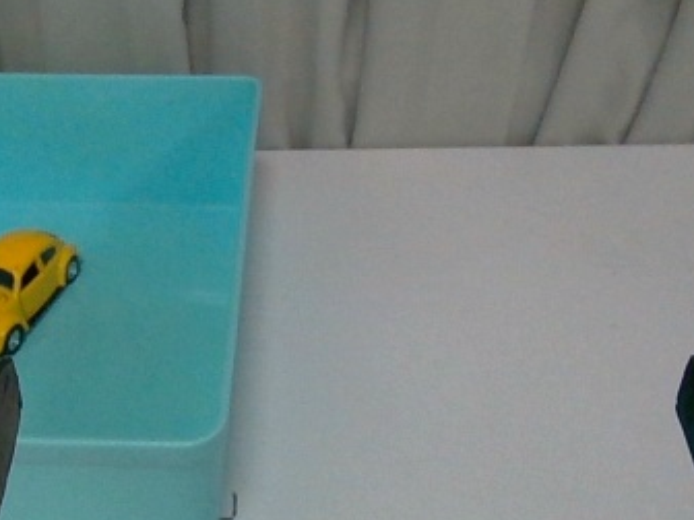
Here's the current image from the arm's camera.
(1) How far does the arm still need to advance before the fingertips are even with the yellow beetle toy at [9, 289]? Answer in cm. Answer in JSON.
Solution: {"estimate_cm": 28.7}
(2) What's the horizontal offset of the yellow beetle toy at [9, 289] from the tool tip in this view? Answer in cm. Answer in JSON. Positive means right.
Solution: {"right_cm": -14.7}
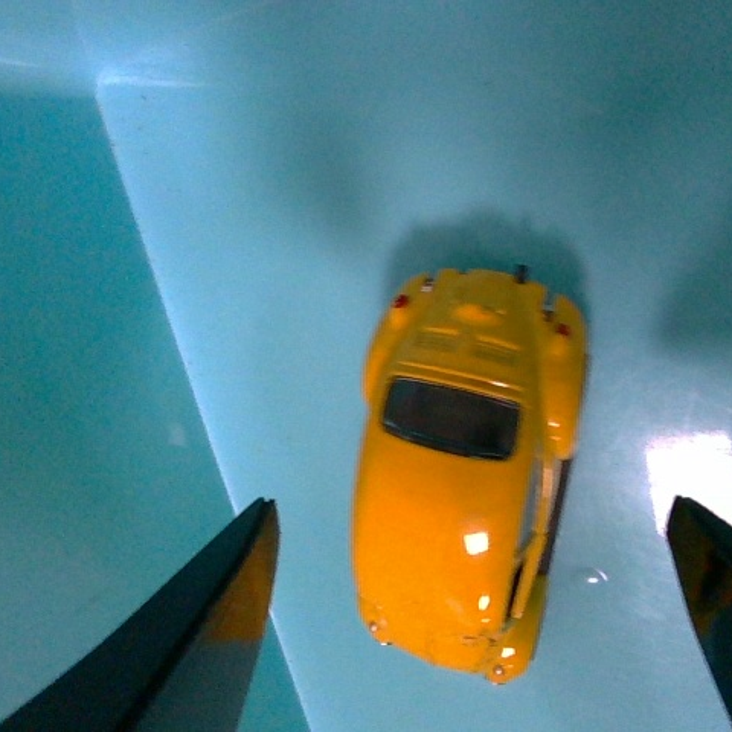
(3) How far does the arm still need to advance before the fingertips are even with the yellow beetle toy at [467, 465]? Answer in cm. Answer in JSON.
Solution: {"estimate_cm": 1.2}
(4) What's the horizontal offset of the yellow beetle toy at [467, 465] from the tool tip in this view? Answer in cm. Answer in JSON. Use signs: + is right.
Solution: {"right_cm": 0.2}
